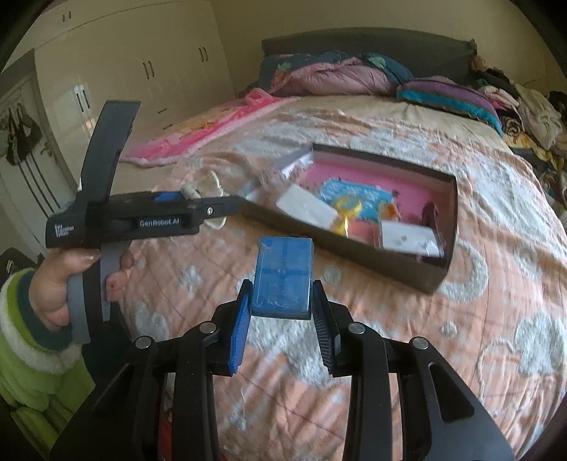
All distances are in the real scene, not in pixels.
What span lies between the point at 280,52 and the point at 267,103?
144.0cm

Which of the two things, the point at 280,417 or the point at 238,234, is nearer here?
the point at 280,417

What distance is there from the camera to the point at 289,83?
116.7 cm

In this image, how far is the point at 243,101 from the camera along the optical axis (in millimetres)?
1262

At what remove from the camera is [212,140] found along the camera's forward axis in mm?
717

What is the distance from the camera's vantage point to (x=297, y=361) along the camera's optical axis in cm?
17.6

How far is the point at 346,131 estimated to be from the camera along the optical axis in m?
0.549

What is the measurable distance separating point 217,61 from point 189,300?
3.049m

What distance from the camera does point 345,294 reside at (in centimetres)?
21.5

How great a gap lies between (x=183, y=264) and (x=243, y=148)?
41.1cm

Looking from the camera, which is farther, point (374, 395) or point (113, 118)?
point (113, 118)

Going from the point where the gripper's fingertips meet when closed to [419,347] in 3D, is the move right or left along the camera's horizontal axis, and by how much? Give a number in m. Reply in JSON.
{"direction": "right", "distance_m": 0.047}

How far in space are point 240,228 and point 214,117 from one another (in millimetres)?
960

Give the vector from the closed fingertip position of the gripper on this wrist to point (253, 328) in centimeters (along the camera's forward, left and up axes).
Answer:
(7.7, 3.0, -6.2)

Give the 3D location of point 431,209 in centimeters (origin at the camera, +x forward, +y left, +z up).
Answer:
(23.6, -19.7, 3.0)

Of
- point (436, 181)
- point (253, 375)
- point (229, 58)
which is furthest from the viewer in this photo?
point (229, 58)

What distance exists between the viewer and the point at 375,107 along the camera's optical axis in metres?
0.792

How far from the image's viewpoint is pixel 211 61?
2.025 metres

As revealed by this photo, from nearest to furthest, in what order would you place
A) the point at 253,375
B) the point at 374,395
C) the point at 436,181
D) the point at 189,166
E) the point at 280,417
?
the point at 374,395 → the point at 280,417 → the point at 253,375 → the point at 436,181 → the point at 189,166

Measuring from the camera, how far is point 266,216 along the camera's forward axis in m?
0.293

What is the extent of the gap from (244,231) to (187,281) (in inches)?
4.25

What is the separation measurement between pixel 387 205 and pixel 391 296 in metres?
0.126

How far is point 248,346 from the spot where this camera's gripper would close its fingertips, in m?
0.105

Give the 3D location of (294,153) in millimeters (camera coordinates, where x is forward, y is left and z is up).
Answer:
(405, -24, 154)

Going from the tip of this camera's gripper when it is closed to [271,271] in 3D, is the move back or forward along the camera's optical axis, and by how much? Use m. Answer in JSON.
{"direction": "back", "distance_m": 0.018}

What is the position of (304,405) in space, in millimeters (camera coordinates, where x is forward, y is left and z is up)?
(143, -19, -149)
